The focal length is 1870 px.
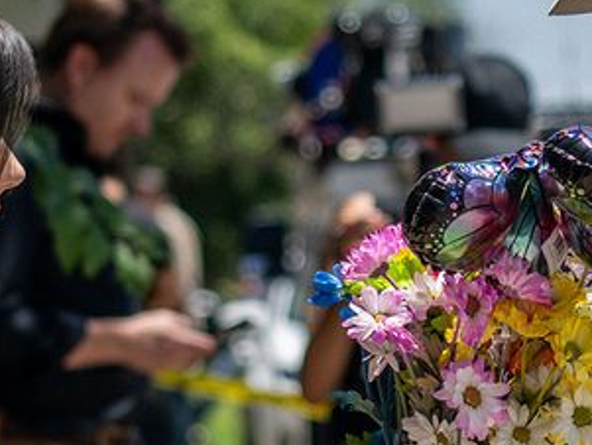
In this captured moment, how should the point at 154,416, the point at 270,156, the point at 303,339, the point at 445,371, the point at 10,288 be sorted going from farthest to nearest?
1. the point at 270,156
2. the point at 303,339
3. the point at 154,416
4. the point at 10,288
5. the point at 445,371

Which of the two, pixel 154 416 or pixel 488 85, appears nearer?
pixel 488 85

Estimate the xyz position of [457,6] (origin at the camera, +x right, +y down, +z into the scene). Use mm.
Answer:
(5785, -7719, 66999)

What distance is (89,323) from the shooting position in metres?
5.17

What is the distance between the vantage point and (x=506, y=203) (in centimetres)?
255

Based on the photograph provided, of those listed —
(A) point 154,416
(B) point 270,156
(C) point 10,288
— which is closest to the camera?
(C) point 10,288

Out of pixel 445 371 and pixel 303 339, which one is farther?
pixel 303 339

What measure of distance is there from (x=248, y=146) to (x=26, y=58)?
2845 cm

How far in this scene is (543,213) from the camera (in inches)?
100

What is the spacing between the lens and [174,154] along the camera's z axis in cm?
3116

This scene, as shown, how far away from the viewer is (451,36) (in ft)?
24.6

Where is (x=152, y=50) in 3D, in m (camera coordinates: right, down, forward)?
(-0.42, -0.50, 5.45)

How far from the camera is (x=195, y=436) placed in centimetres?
1335

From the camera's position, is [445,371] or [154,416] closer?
[445,371]

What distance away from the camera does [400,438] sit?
2636mm

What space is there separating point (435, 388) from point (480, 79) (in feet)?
10.9

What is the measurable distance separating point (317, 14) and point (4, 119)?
101 ft

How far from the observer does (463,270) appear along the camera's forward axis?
8.44 ft

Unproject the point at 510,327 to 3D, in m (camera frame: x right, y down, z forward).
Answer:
(0.29, 0.14, 2.55)

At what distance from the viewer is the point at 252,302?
521 inches

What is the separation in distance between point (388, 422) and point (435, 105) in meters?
3.03

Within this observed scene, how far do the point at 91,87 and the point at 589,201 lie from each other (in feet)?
10.0

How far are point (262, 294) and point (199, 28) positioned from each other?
16103mm
